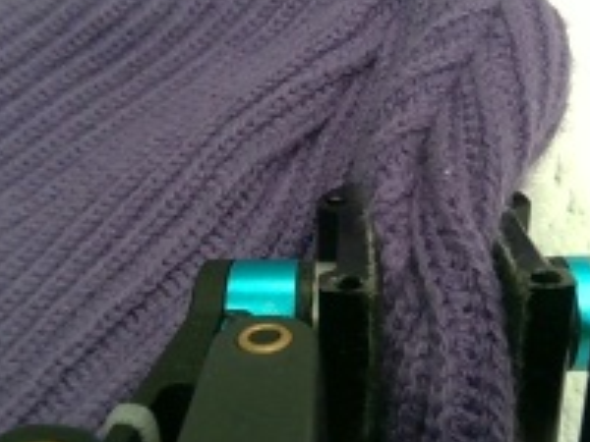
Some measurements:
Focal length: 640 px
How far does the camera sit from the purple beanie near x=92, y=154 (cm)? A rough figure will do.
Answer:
The camera is 13 centimeters from the purple beanie near x=92, y=154.
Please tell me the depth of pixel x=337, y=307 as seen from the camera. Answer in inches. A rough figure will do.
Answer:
Somewhere near 3 inches.
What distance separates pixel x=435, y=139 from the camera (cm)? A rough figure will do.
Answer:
I'd estimate 10 centimeters.
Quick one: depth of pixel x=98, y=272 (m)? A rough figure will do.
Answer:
I'd say 0.11 meters.
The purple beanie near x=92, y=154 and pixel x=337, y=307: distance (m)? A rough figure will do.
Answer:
The distance is about 0.07 meters.
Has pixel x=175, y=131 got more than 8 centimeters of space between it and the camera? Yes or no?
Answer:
yes
